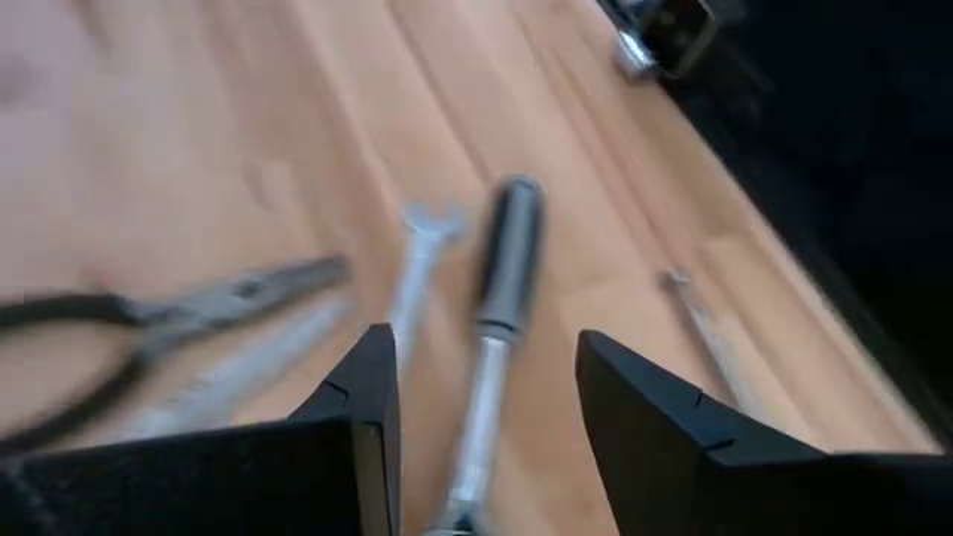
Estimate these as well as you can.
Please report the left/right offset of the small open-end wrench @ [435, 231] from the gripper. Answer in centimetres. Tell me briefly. 3.1 cm left, roughly.
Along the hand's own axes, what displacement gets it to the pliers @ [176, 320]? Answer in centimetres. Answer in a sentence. It's 12.9 cm left, 2.6 cm down and 7.3 cm forward.
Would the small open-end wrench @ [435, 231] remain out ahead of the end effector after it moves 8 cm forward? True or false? True
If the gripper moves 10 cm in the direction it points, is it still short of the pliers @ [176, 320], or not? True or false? False
